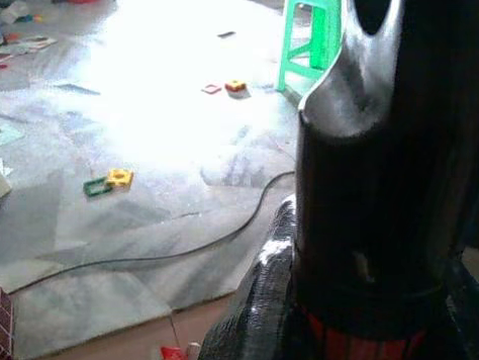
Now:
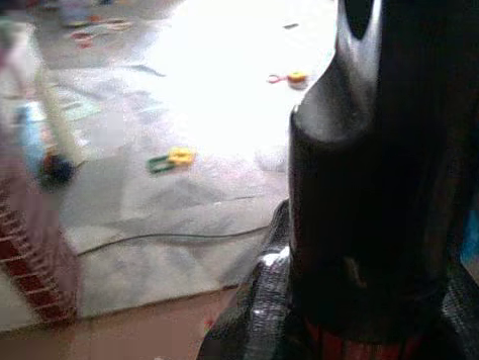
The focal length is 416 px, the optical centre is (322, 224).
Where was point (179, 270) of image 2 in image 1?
[124, 298]
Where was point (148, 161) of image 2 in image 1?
[83, 185]
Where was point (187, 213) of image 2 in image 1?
[129, 237]
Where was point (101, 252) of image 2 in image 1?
[35, 288]
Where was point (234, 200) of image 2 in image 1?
[179, 218]
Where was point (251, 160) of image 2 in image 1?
[193, 175]
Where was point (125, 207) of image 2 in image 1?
[61, 237]
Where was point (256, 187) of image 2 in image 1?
[201, 202]
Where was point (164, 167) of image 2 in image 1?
[101, 190]
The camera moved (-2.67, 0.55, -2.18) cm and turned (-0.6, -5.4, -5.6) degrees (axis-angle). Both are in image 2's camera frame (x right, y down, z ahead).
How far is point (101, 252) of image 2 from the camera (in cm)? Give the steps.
In image 1: (35, 288)
Lens distortion: small
With the camera's turn undone = (35, 288) rotated by (0.6, 5.4, 5.6) degrees = (85, 255)
Shift in x = 85 - 101 = -16 px
Pixels from centre = 85 - 322 = -237 px
Depth = (focal length * move right - pixels from centre * move ahead) / shift = (416 * (-2.67) - (-237) * (-2.18)) / (-16) = (-1110.72 - 516.66) / (-16) = -1627.38 / (-16) = 101.7 cm
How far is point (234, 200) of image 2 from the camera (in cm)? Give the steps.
In image 1: (179, 218)
Lens distortion: small
With the camera's turn undone = (179, 218) rotated by (0.6, 5.4, 5.6) degrees = (223, 202)
Shift in x = 223 - 234 = -11 px
Pixels from centre = 223 - 322 = -99 px
Depth = (focal length * move right - pixels from centre * move ahead) / shift = (416 * (-2.67) - (-99) * (-2.18)) / (-11) = (-1110.72 - 215.82) / (-11) = -1326.54 / (-11) = 120.6 cm
